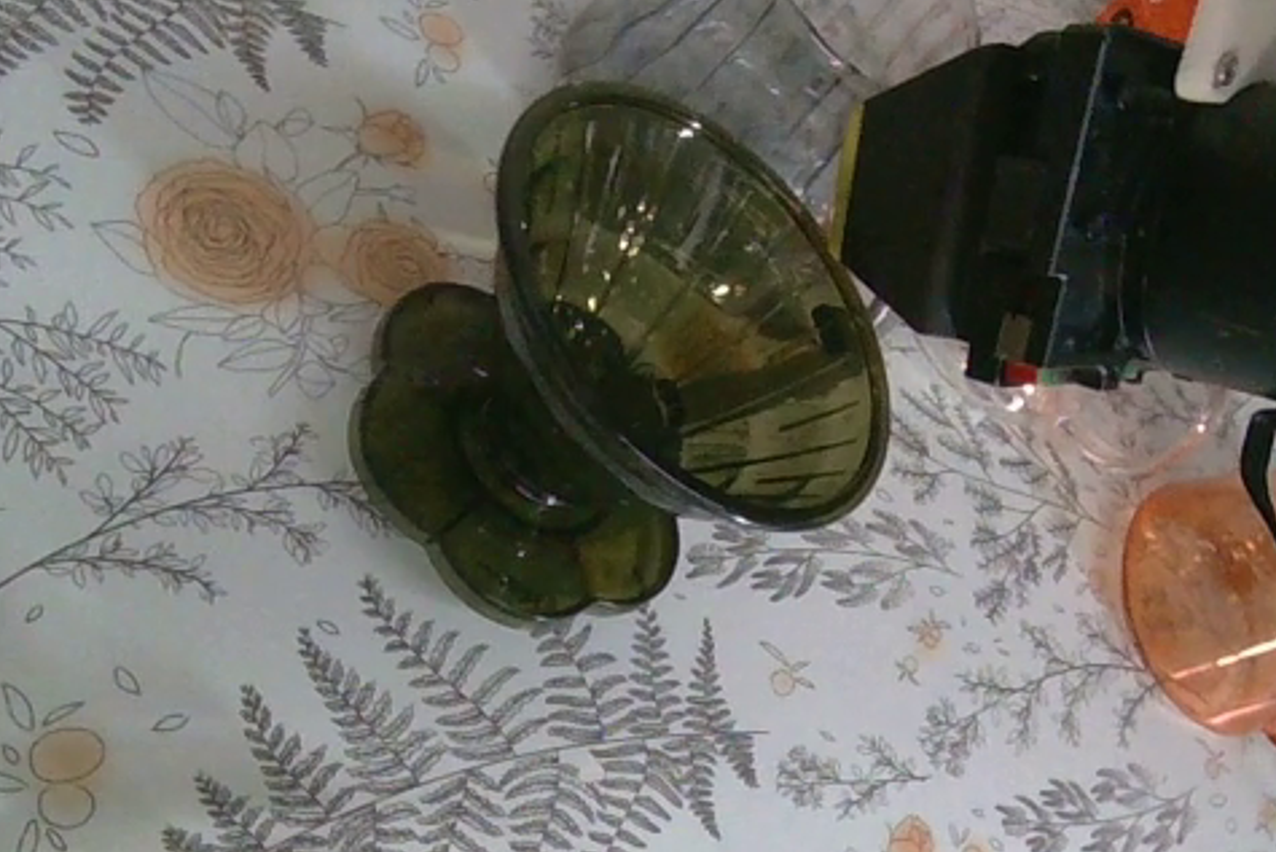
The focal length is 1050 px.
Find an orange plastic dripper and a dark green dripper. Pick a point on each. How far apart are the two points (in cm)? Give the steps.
Orange plastic dripper: at (1226, 635), depth ~ 39.5 cm
Dark green dripper: at (664, 307), depth ~ 25.3 cm
Offset in the image plane ~ 22.3 cm
Depth offset = 39.5 - 25.3 = 14.2 cm
Total distance = sqrt(offset in the image plane**2 + depth offset**2) = sqrt(22.3**2 + 14.2**2) = 26.4 cm
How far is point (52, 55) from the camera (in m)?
0.24
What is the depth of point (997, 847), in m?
0.34
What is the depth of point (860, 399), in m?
0.24
